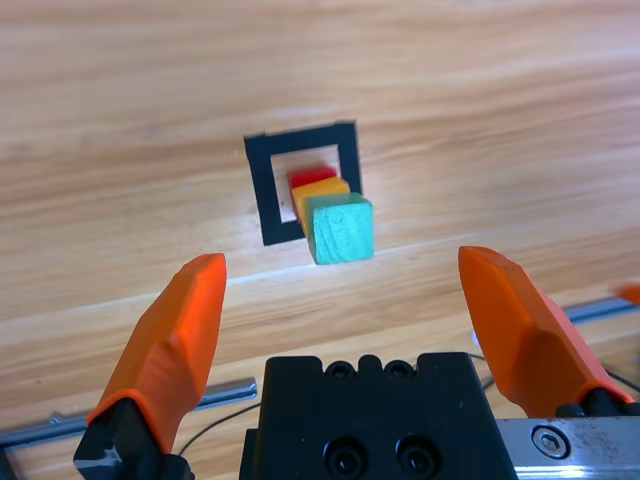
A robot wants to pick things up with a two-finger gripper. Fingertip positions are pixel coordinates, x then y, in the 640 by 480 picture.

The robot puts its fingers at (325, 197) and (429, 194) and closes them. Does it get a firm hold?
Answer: No

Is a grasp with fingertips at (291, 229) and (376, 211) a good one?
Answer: Yes

